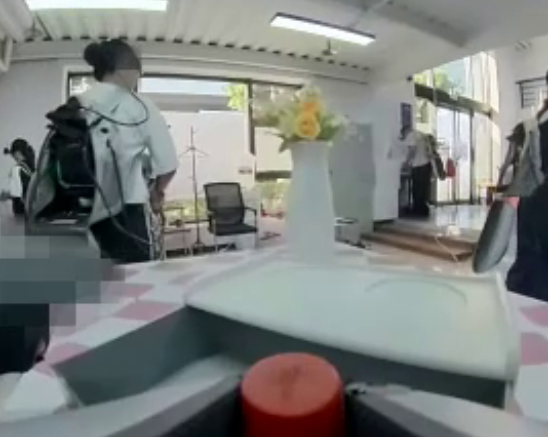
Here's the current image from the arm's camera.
Report the depth value at the spot at pixel column 171, row 66. In feet, please.
12.8 feet
Need to know how much deeper the spot at pixel column 401, row 109 is than the spot at pixel column 169, row 35. In feet, please.
4.2 feet
Estimate the true distance between the spot at pixel column 249, row 218 and the spot at pixel column 401, row 109. In feet, please.
10.5 feet
What depth does the camera see the spot at pixel column 196, row 208 at, in feet?
13.7 feet
I want to know how far the spot at pixel column 230, row 35 is from the camera. In feet, please.
12.4 feet
What's the 3D distance the spot at pixel column 169, row 35 to the spot at pixel column 171, row 66, in feet?
1.4 feet
